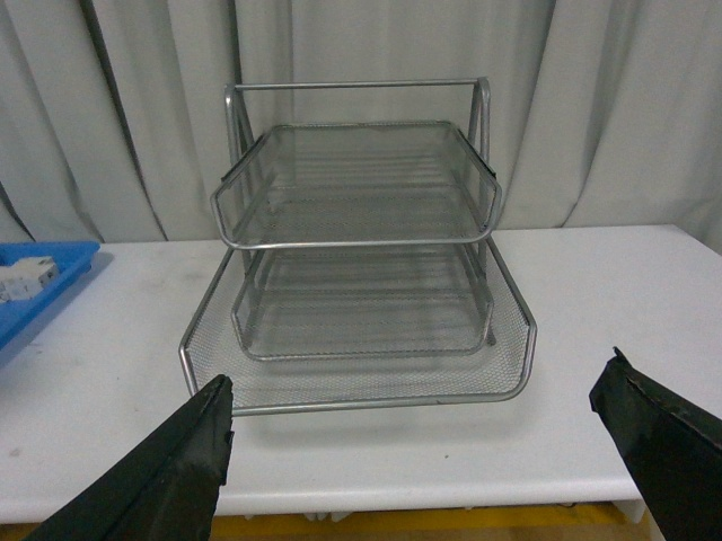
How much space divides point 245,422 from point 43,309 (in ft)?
1.250

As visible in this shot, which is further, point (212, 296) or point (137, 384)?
point (137, 384)

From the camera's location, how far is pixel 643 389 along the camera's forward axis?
0.085 m

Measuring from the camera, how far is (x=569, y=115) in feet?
2.138

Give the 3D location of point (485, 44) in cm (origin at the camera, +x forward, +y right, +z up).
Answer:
(60.4, 16.8, 31.4)

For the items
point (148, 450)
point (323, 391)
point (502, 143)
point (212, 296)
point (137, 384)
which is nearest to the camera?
point (148, 450)

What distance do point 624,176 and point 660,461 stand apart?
2.428 ft

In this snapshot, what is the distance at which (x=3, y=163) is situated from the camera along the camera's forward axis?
2.236 feet

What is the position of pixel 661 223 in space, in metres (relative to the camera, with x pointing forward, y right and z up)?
(0.758, 0.511, 0.089)

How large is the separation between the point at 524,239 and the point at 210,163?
51.1cm

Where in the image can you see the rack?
[361,241]

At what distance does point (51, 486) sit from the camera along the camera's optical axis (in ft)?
1.253

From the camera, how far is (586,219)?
0.749m

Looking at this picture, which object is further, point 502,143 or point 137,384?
point 502,143

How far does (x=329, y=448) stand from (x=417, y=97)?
490mm

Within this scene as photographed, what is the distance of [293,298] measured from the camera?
0.608m

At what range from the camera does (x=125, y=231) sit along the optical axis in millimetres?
762

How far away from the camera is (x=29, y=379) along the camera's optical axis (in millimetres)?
497
